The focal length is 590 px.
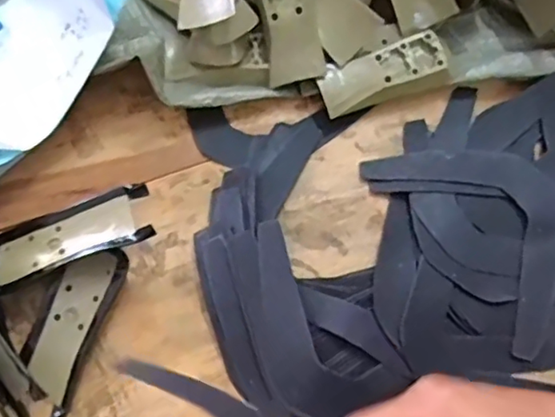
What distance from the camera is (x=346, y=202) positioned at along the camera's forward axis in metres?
0.43

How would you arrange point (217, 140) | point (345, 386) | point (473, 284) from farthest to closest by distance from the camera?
point (217, 140) > point (473, 284) > point (345, 386)

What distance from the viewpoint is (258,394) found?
0.37 metres

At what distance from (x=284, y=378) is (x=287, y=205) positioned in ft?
0.41

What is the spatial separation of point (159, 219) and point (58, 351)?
4.46 inches

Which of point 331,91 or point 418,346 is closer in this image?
point 418,346

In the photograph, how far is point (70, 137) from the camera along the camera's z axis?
1.441 ft

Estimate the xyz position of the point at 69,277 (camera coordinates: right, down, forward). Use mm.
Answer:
(-139, 46, 387)

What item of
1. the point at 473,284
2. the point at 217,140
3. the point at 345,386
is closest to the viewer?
the point at 345,386

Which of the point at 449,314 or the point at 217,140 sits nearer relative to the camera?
the point at 449,314

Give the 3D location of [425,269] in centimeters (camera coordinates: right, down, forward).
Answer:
(9.9, 4.1, 40.4)

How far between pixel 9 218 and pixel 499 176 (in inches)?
13.75

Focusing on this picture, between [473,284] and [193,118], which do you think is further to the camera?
[193,118]

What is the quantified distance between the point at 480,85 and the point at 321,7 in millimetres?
134

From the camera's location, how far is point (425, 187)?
434 millimetres

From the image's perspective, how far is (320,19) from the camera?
1.472ft

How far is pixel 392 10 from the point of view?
46.5 cm

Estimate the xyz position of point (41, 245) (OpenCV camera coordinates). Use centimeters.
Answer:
(-15.7, 2.4, 38.5)

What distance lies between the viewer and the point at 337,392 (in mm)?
365

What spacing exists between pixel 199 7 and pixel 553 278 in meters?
0.31

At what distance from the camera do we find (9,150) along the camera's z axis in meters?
0.40

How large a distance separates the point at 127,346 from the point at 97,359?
0.02 meters

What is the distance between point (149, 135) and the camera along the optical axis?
1.456 ft
